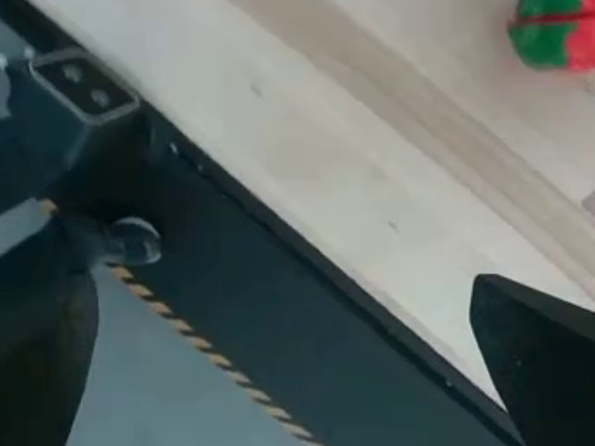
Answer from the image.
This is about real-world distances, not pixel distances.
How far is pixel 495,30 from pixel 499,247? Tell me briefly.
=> Somewhere around 3.8 in.
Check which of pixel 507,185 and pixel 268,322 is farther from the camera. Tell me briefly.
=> Pixel 268,322 is further.
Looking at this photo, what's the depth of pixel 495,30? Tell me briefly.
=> Approximately 9.2 in.
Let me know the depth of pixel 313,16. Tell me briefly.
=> That's 9.8 in.
